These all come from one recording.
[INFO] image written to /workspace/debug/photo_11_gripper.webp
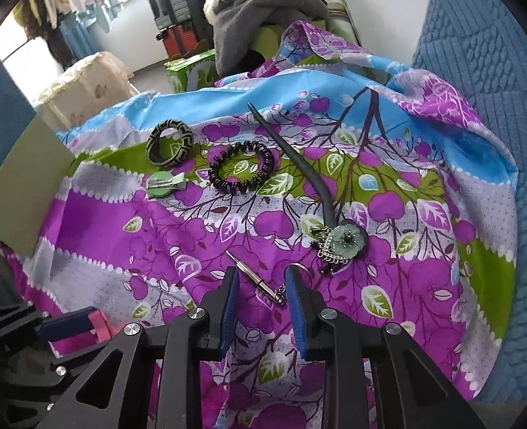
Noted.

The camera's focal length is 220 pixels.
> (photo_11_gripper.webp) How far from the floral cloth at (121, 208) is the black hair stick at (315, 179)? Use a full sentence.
The black hair stick at (315, 179) and the floral cloth at (121, 208) sit about 16.7 cm from each other.
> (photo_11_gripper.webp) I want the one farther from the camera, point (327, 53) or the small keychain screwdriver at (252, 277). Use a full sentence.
From the camera's viewpoint, the farther of point (327, 53) and the small keychain screwdriver at (252, 277) is point (327, 53).
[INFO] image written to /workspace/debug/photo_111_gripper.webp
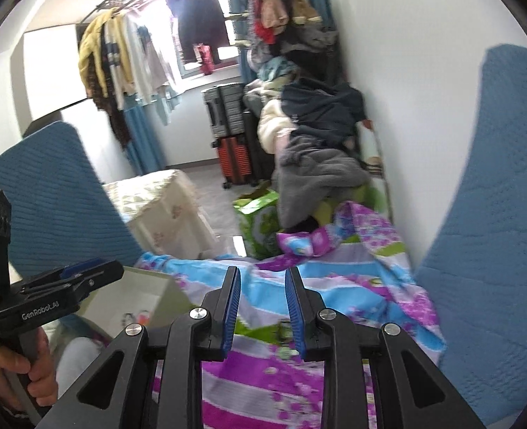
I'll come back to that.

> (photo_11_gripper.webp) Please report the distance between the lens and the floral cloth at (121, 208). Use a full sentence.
The photo places the floral cloth at (121, 208) at a depth of 16.3 cm.
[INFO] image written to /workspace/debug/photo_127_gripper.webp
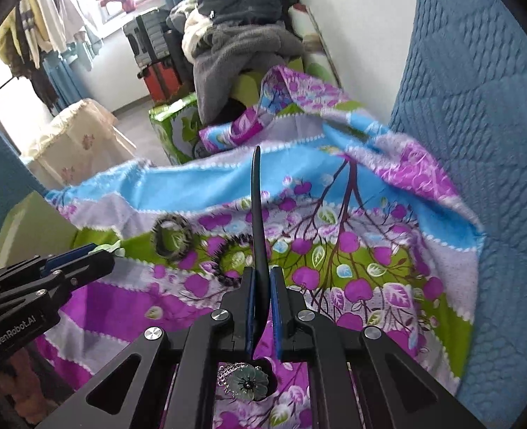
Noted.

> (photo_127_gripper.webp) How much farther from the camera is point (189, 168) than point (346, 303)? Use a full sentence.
From the viewpoint, point (189, 168) is farther than point (346, 303) by approximately 12.0 cm.
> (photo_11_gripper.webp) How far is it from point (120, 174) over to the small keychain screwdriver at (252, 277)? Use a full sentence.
The real-world distance between point (120, 174) and the small keychain screwdriver at (252, 277) is approximately 16.8 cm.
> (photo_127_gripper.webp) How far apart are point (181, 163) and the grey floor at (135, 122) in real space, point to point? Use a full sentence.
A string stretched from point (181, 163) to the grey floor at (135, 122) would measure 126.2 cm.
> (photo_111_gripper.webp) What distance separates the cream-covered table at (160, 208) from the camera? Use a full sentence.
The estimated depth of the cream-covered table at (160, 208) from the camera is 74.2 cm.
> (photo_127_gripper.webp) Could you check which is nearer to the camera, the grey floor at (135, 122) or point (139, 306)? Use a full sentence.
Between point (139, 306) and the grey floor at (135, 122), the nearer to the camera turns out to be point (139, 306).
